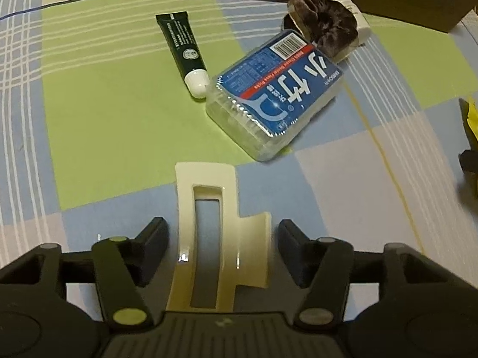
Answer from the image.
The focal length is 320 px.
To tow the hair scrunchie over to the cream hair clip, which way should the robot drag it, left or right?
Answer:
left
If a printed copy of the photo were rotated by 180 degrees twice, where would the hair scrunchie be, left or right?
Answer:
right
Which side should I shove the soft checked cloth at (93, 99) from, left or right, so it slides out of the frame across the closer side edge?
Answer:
right
